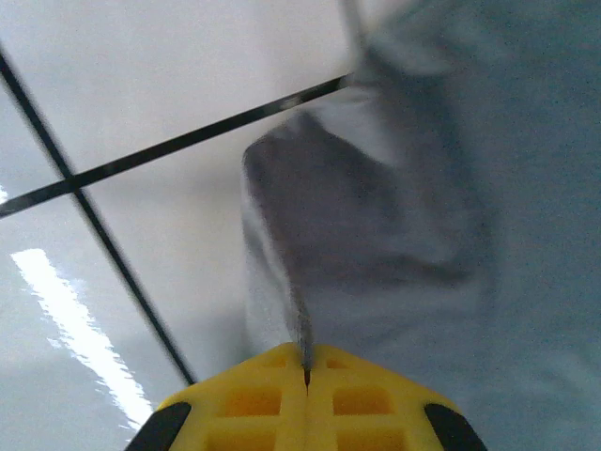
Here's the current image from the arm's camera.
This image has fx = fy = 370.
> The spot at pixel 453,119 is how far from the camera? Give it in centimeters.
14 centimeters
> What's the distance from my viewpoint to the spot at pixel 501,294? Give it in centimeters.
18 centimeters
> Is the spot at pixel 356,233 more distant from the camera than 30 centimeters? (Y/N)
N
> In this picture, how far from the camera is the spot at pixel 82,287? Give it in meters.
0.12 meters
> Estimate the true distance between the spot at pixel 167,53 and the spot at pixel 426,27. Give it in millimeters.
87 millimeters
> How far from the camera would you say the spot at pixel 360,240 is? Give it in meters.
0.14 meters
